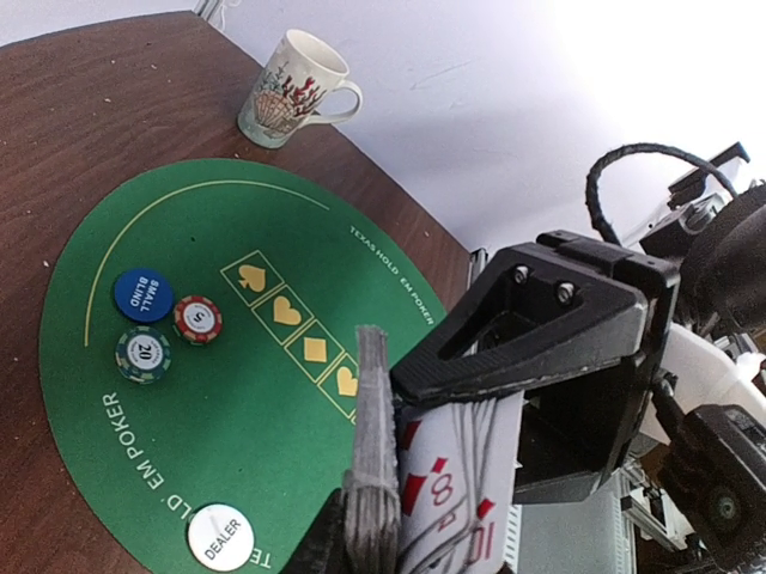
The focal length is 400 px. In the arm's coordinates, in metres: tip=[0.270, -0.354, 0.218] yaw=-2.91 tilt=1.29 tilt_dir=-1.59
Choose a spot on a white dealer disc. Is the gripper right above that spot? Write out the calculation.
White dealer disc: at (222, 538)
Going straight down, the gripper lands at: (198, 544)
Gap right in the picture ≈ 0.016 m
Gap up in the picture ≈ 0.008 m
Picture right, in the arm's axes = (cos(yaw), sin(yaw)) = (cos(-2.91), sin(-2.91)) = (-0.973, -0.230)
Picture up, in the arm's axes = (-sin(yaw), cos(yaw)) = (0.230, -0.973)
Move = gap right · picture right + gap up · picture up = 0.016 · (-0.973, -0.230) + 0.008 · (0.230, -0.973) = (-0.014, -0.011) m
Goal = tip + move = (0.270, -0.354) + (-0.014, -0.011) = (0.256, -0.365) m
Length of the move = √((-0.014)² + (-0.011)²) = 0.018 m
Lined up (within 0.02 m)? 0.018 < 0.02, so yes
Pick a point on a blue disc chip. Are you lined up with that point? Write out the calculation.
Blue disc chip: at (141, 289)
Going straight down, the gripper lands at: (198, 544)
Gap right in the picture ≈ -0.099 m
Gap up in the picture ≈ 0.164 m
Picture right, in the arm's axes = (cos(yaw), sin(yaw)) = (cos(-2.91), sin(-2.91)) = (-0.973, -0.230)
Picture up, in the arm's axes = (-sin(yaw), cos(yaw)) = (0.230, -0.973)
Move = gap right · picture right + gap up · picture up = -0.099 · (-0.973, -0.230) + 0.164 · (0.230, -0.973) = (0.134, -0.137) m
Goal = tip + move = (0.270, -0.354) + (0.134, -0.137) = (0.404, -0.491) m
Length of the move = √(0.134² + (-0.137)²) = 0.192 m
Lined up (within 0.02 m)? 0.192 ≥ 0.02, so no
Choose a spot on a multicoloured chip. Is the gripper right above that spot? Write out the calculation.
Multicoloured chip: at (198, 322)
Going straight down, the gripper lands at: (198, 544)
Gap right in the picture ≈ -0.046 m
Gap up in the picture ≈ 0.158 m
Picture right, in the arm's axes = (cos(yaw), sin(yaw)) = (cos(-2.91), sin(-2.91)) = (-0.973, -0.230)
Picture up, in the arm's axes = (-sin(yaw), cos(yaw)) = (0.230, -0.973)
Move = gap right · picture right + gap up · picture up = -0.046 · (-0.973, -0.230) + 0.158 · (0.230, -0.973) = (0.081, -0.143) m
Goal = tip + move = (0.270, -0.354) + (0.081, -0.143) = (0.351, -0.497) m
Length of the move = √(0.081² + (-0.143)²) = 0.164 m
Lined up (within 0.02 m)? 0.164 ≥ 0.02, so no
